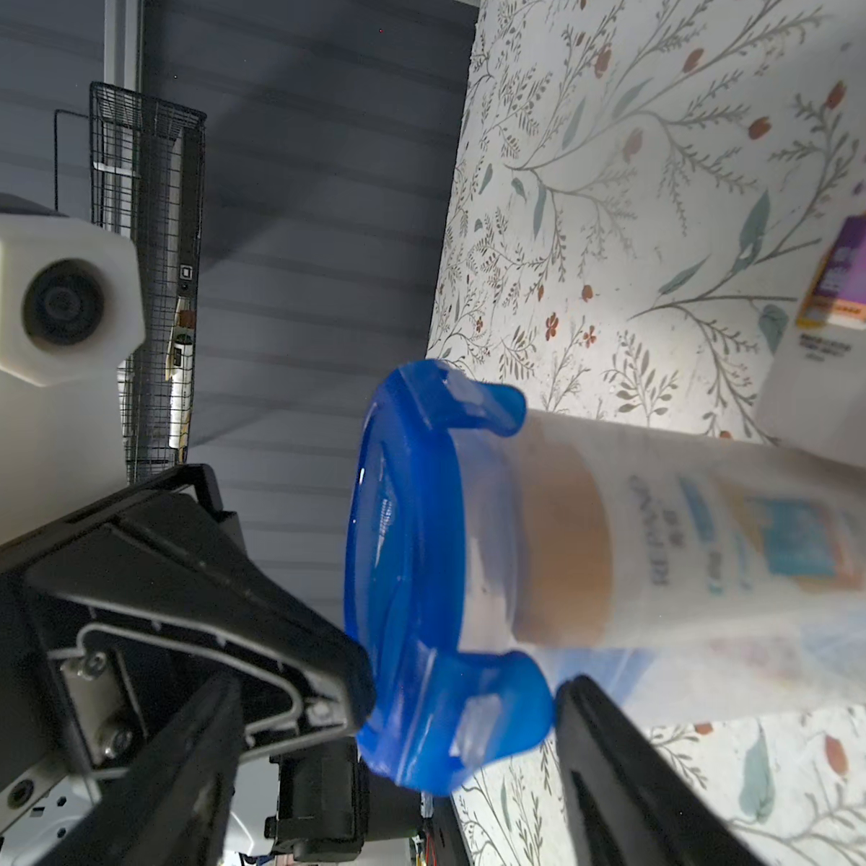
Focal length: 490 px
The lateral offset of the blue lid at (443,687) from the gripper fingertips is 0.6 centimetres to the right.
